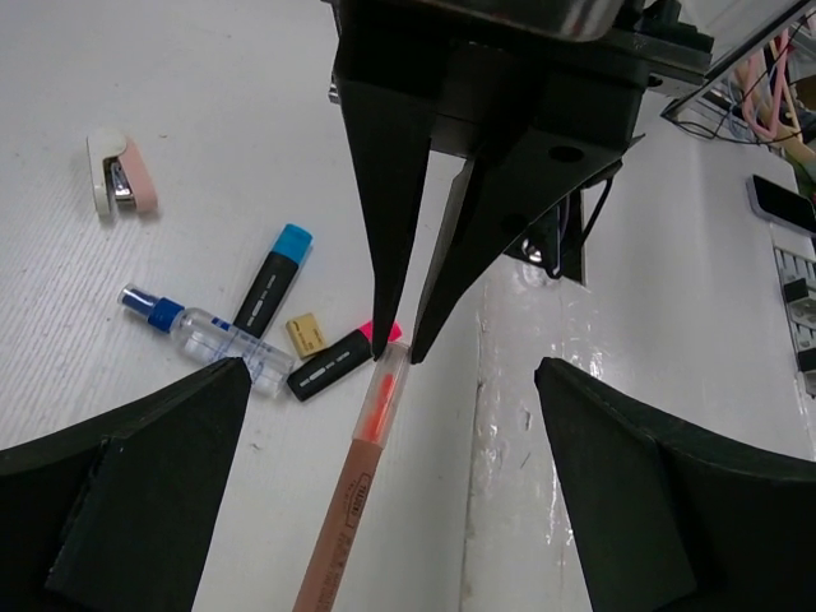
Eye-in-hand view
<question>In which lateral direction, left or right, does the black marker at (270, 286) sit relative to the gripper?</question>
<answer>left</answer>
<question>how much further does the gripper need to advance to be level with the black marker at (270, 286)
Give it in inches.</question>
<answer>7.4 inches</answer>
